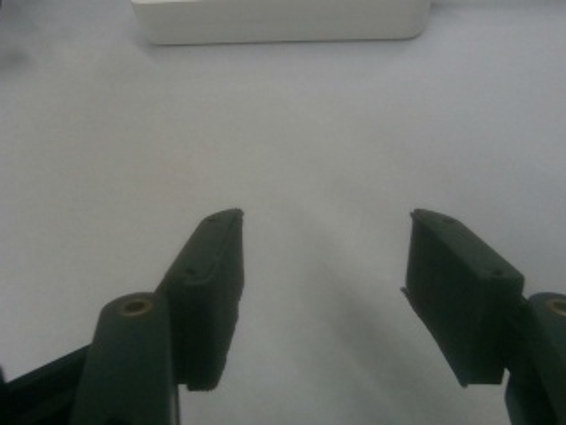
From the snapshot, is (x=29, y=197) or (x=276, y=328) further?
(x=29, y=197)

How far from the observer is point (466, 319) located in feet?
0.236

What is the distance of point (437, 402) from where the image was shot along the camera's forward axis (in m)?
0.122

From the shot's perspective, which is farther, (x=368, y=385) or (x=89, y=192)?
(x=89, y=192)

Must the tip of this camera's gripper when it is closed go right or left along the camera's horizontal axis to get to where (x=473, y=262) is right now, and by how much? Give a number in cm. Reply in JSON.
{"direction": "right", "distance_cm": 2.5}

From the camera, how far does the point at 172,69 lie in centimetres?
22.4

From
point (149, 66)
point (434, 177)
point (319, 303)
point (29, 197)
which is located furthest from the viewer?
point (149, 66)

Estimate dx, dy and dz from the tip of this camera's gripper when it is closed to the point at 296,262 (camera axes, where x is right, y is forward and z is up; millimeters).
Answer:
(-6, 41, -14)

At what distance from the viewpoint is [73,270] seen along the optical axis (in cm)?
16.4

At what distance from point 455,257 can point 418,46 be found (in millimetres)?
170

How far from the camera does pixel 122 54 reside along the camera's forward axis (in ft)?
0.782

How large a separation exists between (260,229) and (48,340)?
0.302ft

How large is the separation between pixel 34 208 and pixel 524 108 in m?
0.236

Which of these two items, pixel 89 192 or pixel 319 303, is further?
pixel 89 192

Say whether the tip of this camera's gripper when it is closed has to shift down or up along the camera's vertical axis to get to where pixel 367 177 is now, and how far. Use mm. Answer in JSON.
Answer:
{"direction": "up", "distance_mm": 22}

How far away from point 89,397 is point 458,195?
150 mm

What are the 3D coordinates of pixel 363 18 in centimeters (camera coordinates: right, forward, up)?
(4.3, 20.3, 10.3)

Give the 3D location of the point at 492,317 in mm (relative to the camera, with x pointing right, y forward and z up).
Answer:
(38, 68, -19)

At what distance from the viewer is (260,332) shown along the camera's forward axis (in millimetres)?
141

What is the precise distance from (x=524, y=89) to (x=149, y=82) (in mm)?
198

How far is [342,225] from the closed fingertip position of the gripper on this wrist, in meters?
0.048

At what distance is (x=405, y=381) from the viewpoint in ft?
0.414

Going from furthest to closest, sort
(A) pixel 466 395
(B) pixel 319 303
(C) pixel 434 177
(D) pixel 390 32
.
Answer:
(D) pixel 390 32
(C) pixel 434 177
(B) pixel 319 303
(A) pixel 466 395

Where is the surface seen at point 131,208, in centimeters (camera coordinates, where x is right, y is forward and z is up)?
(-6.9, 17.7, 0.2)

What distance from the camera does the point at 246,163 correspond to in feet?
0.594

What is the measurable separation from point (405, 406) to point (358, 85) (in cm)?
14.9

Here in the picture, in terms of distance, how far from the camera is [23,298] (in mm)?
160
